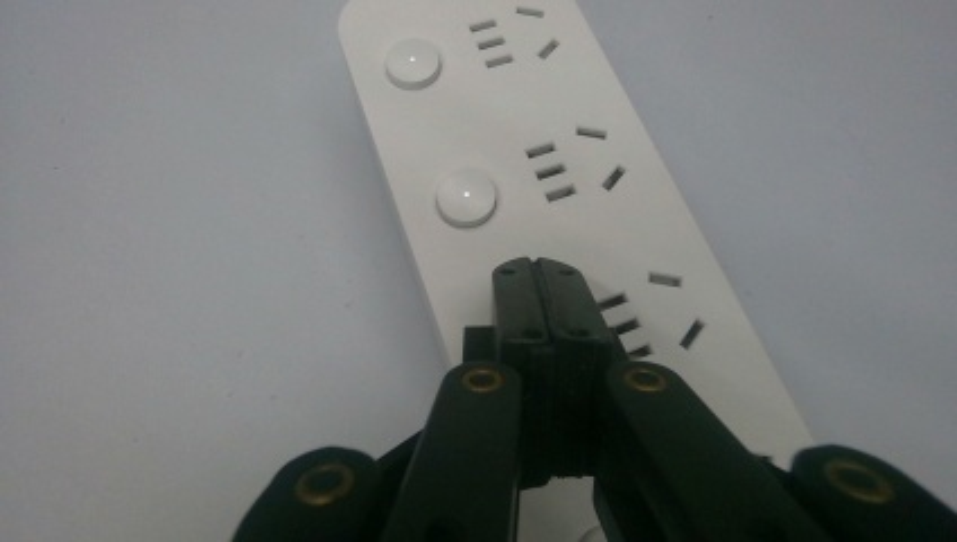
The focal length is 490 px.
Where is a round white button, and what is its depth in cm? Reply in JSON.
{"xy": [414, 62], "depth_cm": 12.9}
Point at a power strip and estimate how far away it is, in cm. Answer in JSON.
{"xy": [527, 175], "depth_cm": 12.1}
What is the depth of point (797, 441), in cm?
10.1
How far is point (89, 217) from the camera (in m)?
0.149
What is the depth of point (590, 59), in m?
0.133
